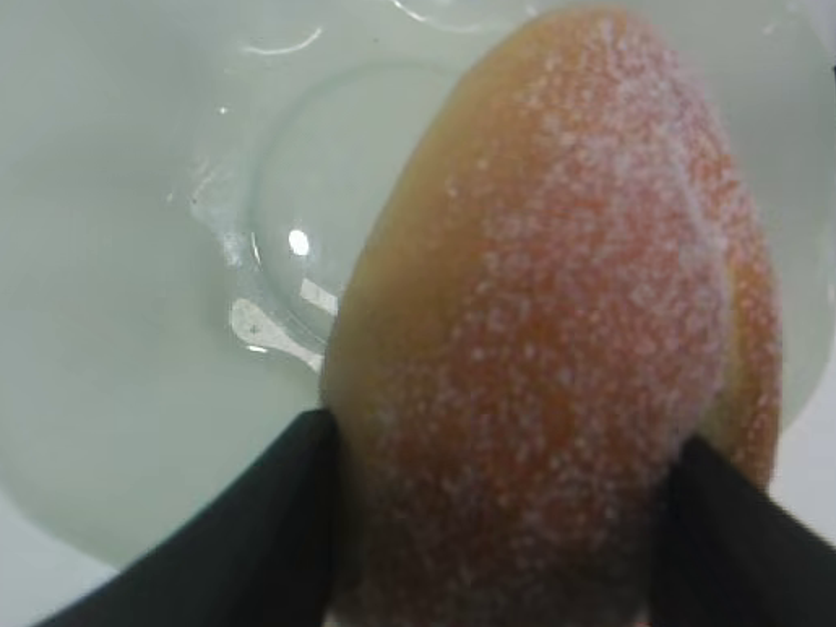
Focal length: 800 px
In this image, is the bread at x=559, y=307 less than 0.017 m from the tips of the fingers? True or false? False
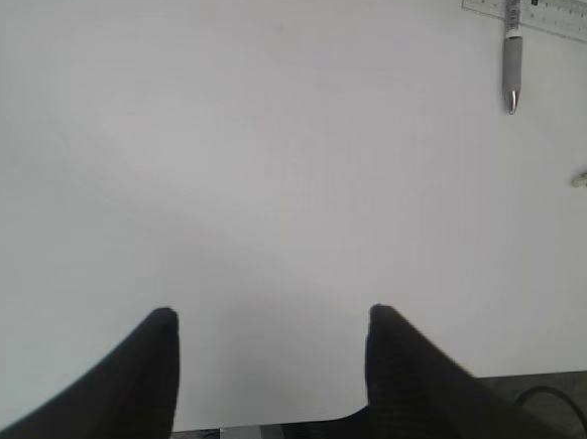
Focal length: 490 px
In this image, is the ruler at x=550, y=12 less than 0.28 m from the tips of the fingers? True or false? False
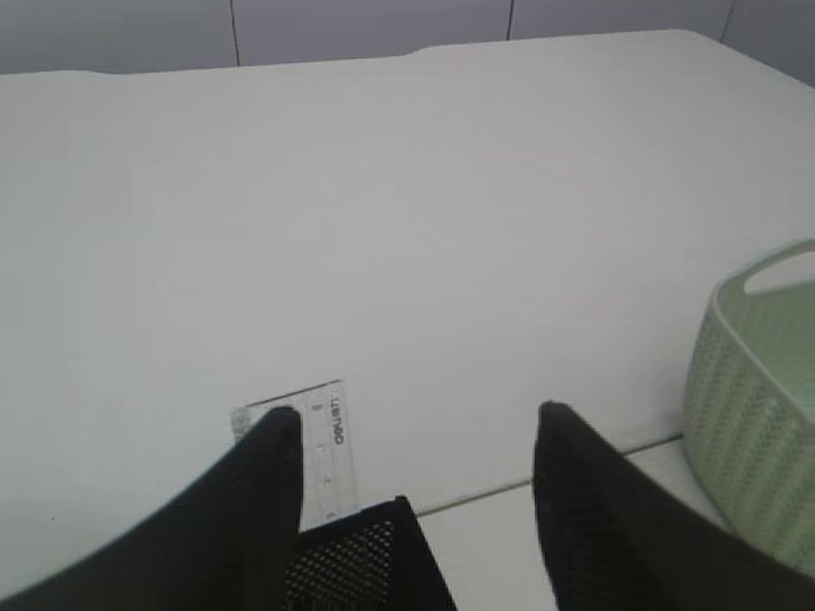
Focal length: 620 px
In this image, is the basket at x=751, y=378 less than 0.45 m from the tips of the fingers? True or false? True
